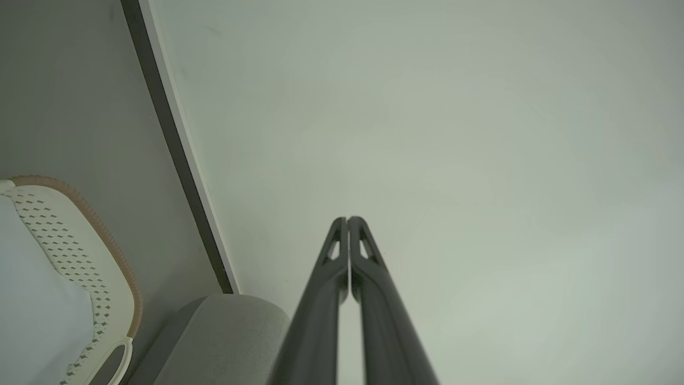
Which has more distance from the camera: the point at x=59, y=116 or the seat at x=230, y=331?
The seat at x=230, y=331.
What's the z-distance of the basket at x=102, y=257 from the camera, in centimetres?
About 37.5 cm.
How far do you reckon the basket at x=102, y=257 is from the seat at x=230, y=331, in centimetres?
About 34.2 cm.
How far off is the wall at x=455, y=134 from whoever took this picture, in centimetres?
About 64.2 cm.
